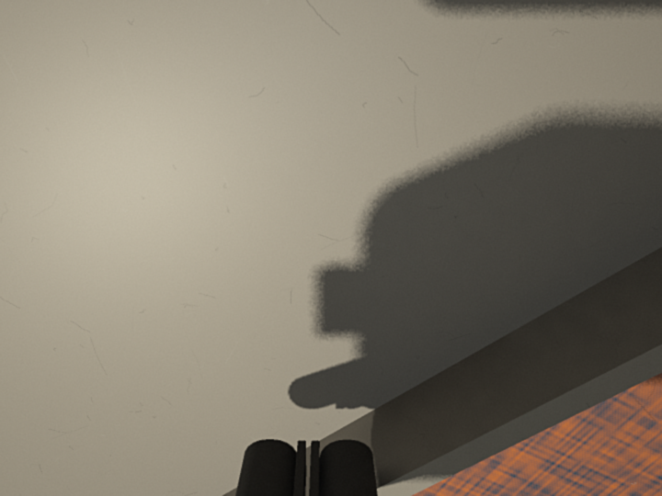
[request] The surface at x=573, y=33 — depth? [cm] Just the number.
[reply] 6.5
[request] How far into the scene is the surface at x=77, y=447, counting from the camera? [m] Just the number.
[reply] 0.101
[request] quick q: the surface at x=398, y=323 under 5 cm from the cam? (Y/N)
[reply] N
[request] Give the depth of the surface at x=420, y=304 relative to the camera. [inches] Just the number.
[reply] 3.4
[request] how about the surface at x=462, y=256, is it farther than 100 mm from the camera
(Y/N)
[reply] N
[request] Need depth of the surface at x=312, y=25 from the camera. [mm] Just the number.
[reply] 64
